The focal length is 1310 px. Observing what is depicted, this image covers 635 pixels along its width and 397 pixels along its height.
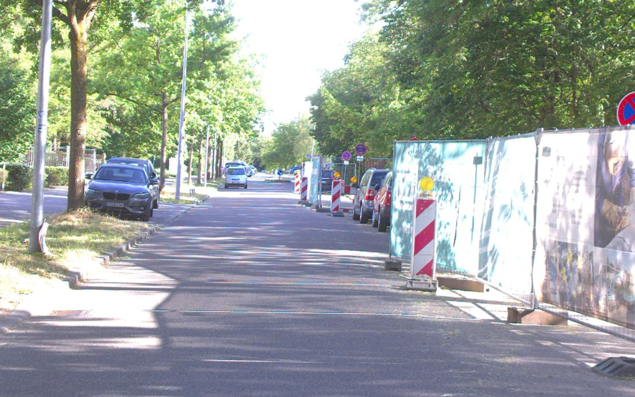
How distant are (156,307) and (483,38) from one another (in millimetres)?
21064

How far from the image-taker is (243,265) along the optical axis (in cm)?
2036

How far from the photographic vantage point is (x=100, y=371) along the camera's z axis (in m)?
9.78

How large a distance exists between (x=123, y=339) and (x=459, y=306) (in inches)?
188

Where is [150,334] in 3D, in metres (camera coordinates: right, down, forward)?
(-1.52, 1.23, 11.91)

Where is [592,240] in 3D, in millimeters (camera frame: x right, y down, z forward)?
(2580, 387, 12280)

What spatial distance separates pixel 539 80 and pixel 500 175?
1894 centimetres

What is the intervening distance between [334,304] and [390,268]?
559 cm

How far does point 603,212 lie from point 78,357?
4.90 meters

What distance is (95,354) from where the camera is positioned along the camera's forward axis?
1063cm

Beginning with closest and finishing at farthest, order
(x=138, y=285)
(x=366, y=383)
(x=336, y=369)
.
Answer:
1. (x=366, y=383)
2. (x=336, y=369)
3. (x=138, y=285)

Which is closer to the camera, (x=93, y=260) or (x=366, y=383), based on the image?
(x=366, y=383)

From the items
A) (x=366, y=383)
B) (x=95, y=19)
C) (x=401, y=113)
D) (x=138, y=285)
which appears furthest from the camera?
(x=401, y=113)

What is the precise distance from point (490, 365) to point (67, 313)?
16.7 ft

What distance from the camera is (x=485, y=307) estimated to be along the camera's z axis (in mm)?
15214

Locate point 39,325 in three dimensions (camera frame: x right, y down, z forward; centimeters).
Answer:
(-266, 121, 1249)

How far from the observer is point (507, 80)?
1379 inches

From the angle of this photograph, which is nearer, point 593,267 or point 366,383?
point 366,383

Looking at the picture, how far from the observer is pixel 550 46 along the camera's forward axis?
3396 centimetres

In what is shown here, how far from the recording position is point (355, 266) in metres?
20.4

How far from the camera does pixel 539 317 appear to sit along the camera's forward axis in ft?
44.3

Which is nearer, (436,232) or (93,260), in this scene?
(436,232)

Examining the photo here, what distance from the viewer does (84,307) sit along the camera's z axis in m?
14.1
